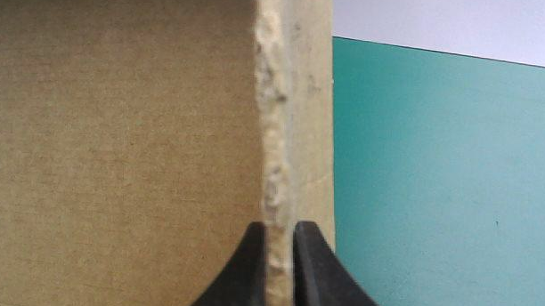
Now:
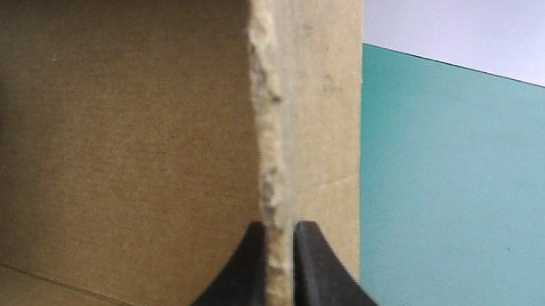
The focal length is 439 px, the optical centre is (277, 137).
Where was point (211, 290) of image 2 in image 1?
on the gripper
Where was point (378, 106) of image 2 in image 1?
[377, 100]
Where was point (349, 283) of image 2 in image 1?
on the gripper
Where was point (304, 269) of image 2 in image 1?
on the gripper
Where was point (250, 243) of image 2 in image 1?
on the gripper
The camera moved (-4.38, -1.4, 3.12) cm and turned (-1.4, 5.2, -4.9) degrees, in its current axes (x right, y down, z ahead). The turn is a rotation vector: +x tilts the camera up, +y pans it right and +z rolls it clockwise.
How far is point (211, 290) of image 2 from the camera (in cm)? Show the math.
Same point in image 1: it moves with the camera, so can't triangulate
Depth by eye ≈ 8.4 cm
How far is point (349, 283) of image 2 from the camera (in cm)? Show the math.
Same point in image 1: it moves with the camera, so can't triangulate
Depth by eye ≈ 8.7 cm
